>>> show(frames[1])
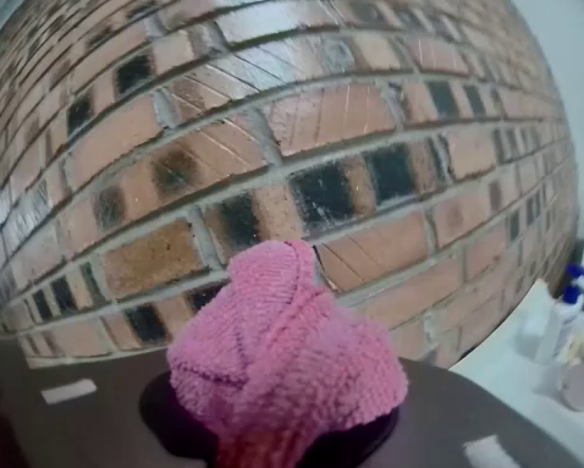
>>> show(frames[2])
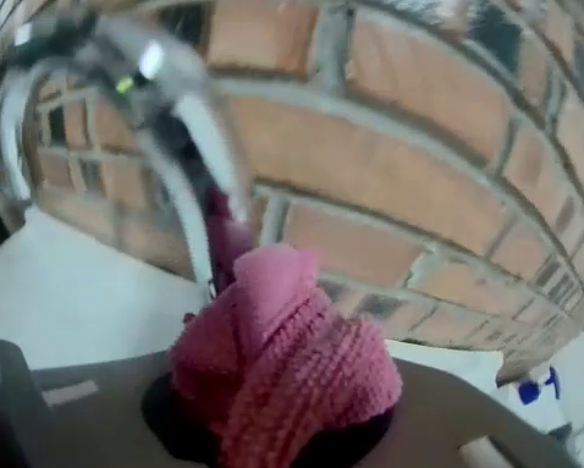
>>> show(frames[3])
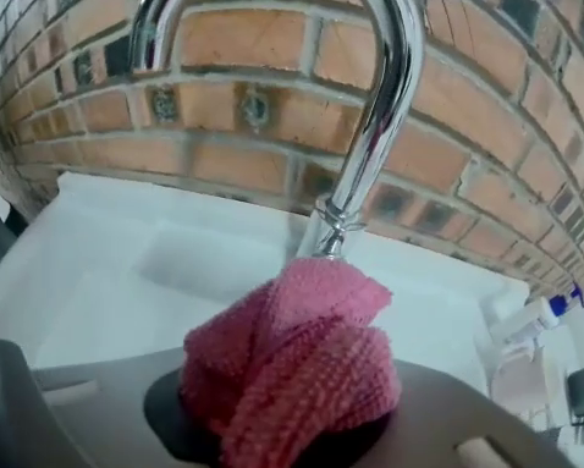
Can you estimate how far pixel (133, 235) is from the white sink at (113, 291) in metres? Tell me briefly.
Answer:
Somewhere around 0.075 metres.
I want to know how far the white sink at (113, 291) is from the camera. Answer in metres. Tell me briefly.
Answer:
0.152 metres from the camera.
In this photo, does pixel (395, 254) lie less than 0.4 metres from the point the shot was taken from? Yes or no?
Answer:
Yes
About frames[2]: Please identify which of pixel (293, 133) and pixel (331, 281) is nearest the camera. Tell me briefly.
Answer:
Looks like pixel (293, 133).
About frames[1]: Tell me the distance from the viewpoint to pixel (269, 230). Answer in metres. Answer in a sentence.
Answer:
Its depth is about 0.139 metres.
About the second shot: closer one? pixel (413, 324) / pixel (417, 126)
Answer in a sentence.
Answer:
The nearer one is pixel (417, 126).
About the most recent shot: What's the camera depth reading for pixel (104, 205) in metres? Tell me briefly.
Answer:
0.195 metres.
